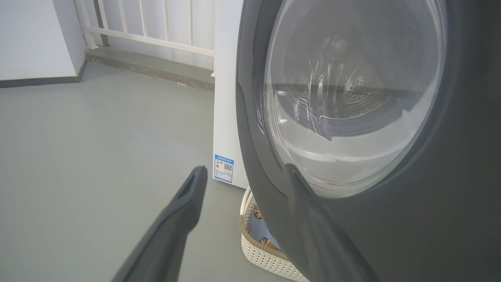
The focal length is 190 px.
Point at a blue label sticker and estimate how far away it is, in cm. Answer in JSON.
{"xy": [223, 169], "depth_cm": 63.0}
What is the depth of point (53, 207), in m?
0.518
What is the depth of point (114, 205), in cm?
55.4
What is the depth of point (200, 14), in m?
1.063
